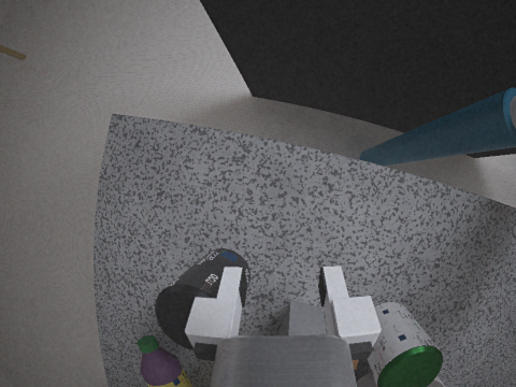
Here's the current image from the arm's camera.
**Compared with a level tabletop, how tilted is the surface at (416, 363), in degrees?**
0

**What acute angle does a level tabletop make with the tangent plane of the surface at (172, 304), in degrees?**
0

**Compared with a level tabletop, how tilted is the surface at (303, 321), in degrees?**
90

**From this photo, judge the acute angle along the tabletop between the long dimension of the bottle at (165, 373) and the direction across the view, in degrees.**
76

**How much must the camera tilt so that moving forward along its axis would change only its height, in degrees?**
9

